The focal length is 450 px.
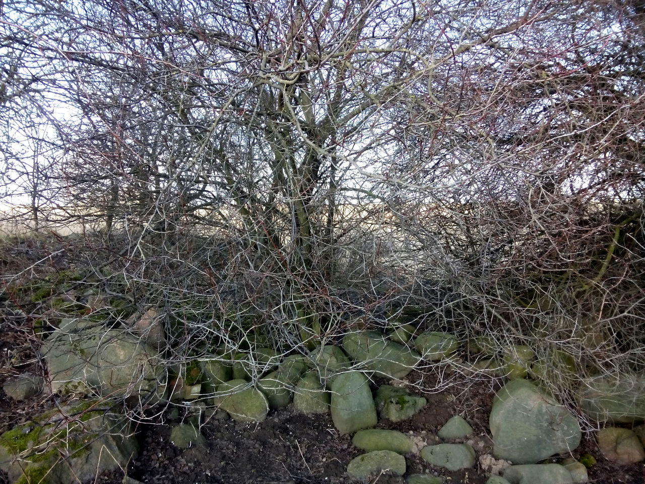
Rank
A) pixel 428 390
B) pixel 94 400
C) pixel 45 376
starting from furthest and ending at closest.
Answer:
pixel 428 390
pixel 94 400
pixel 45 376

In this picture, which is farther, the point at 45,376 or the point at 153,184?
the point at 153,184

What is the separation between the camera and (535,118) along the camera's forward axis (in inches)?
167

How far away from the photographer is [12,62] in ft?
13.6

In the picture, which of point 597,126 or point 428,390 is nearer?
point 597,126

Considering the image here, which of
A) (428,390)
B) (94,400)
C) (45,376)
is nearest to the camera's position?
(45,376)

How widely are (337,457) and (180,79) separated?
3.93 meters

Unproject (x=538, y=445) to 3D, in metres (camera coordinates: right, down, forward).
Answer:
(2.00, 1.88, 4.20)

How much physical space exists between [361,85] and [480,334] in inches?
113

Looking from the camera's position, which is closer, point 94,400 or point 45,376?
point 45,376

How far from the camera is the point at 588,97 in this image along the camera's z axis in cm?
386

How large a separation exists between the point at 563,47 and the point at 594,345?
2716 mm

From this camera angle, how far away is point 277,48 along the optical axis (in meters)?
3.99

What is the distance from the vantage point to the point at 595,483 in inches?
155

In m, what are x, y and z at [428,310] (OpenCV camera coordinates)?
(1.24, 0.81, 5.34)

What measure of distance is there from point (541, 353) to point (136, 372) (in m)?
3.79

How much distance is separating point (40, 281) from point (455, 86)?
14.3ft

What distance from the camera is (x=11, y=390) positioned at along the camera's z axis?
4.51 meters

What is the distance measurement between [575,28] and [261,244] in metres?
3.46

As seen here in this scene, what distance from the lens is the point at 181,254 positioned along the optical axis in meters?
4.41

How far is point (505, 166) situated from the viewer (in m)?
3.49

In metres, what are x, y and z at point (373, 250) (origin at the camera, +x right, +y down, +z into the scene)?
(0.49, 0.08, 4.36)

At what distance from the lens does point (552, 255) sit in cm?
421
